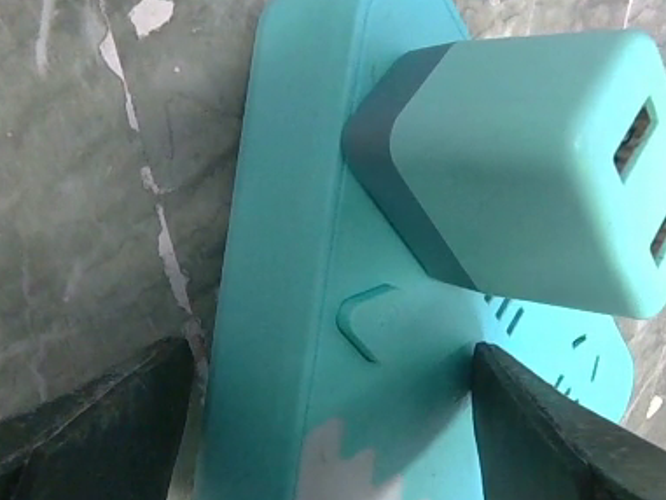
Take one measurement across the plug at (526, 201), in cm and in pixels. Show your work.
Actual size ~ 4.2 cm
Opposite edges: (515, 39), (533, 299)
Size in the image = sqrt((533 - 515)**2 + (299 - 39)**2) = 261 px
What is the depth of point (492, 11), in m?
0.172
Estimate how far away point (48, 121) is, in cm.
12.4
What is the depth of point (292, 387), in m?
0.121
